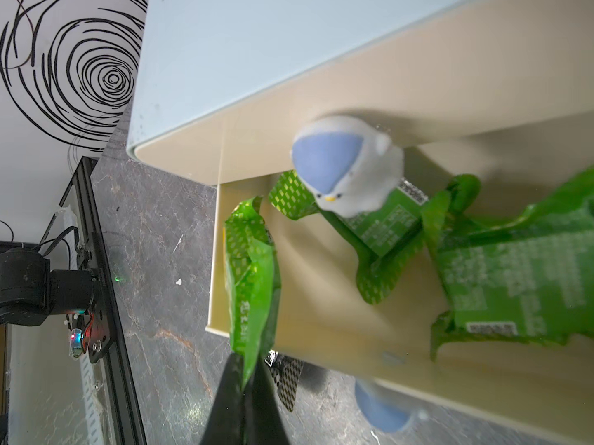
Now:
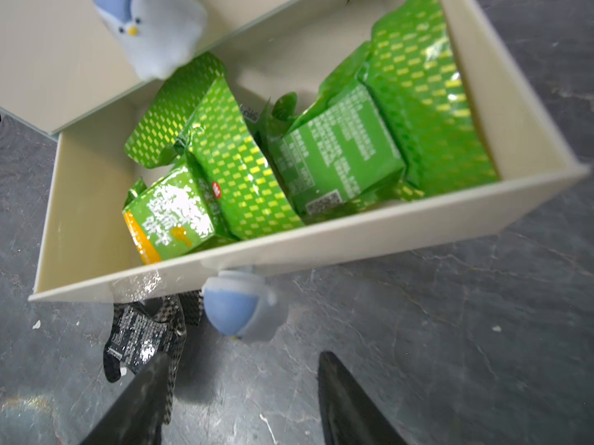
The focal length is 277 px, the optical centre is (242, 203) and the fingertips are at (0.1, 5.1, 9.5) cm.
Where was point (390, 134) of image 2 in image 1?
out of view
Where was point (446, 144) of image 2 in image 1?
out of view
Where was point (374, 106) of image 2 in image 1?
out of view
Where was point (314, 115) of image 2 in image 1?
[510, 239]
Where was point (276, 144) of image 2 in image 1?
[447, 253]
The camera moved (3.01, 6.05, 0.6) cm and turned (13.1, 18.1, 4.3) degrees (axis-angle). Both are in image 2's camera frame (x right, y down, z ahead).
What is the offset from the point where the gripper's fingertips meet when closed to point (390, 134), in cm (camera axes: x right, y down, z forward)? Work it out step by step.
In image 1: out of view, so can't triangulate
Depth ≈ 10.4 cm
Right of the camera ≈ 5.6 cm
Down from the camera ≈ -2.4 cm
Offset = (right, down, depth) − fingertips = (5.6, -2.4, 10.4) − (0.1, 5.1, 9.5) = (5.5, -7.5, 0.9) cm
Would the fingertips close on that exact spot? no
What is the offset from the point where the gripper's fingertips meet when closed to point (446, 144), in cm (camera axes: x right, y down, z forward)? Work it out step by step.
In image 1: out of view, so can't triangulate
Depth ≈ 8.6 cm
Right of the camera = (x − centre x) × depth / focal length = (446 − 242) × 8.6 / 277 = 6.3 cm
Down from the camera = (y − centre y) × depth / focal length = (144 − 203) × 8.6 / 277 = -1.8 cm
Offset = (right, down, depth) − fingertips = (6.3, -1.8, 8.6) − (0.1, 5.1, 9.5) = (6.2, -6.9, -0.9) cm
Would the fingertips close on that exact spot? no
